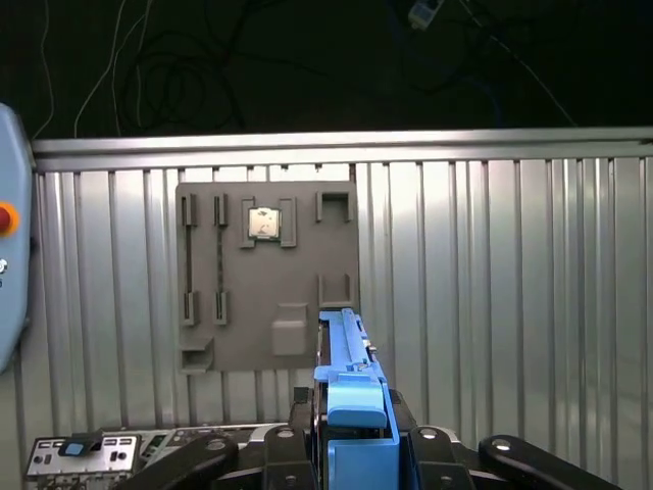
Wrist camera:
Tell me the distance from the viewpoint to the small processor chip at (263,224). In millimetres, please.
453 mm

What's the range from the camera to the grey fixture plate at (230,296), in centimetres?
47 cm

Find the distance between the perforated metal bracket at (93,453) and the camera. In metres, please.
0.34 m

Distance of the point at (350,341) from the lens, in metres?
0.18 m

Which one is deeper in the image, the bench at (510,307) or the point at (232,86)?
the point at (232,86)

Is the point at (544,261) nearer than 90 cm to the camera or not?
yes

